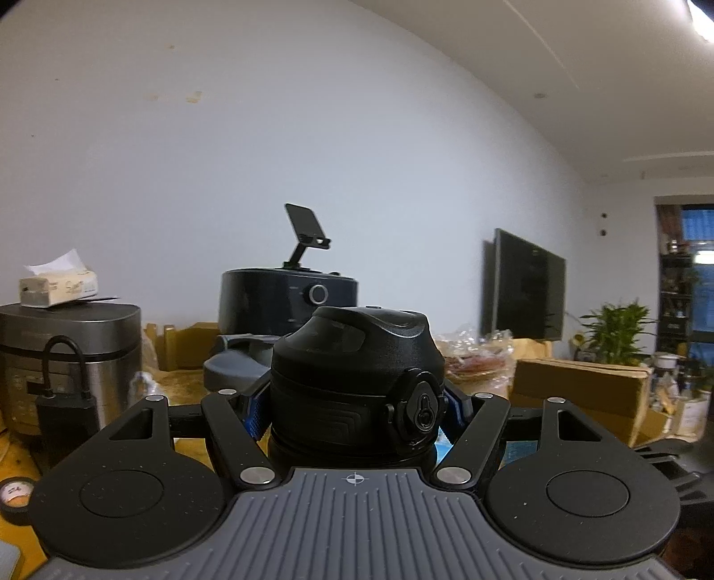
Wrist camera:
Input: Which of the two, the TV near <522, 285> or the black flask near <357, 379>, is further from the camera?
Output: TV
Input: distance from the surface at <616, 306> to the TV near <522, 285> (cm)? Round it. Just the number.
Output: 179
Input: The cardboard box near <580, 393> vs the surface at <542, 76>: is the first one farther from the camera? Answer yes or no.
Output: No
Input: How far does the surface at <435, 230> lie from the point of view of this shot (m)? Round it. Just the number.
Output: 1.34
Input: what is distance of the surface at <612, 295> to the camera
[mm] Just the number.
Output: 2457
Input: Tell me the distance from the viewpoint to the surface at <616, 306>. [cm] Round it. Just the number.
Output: 241
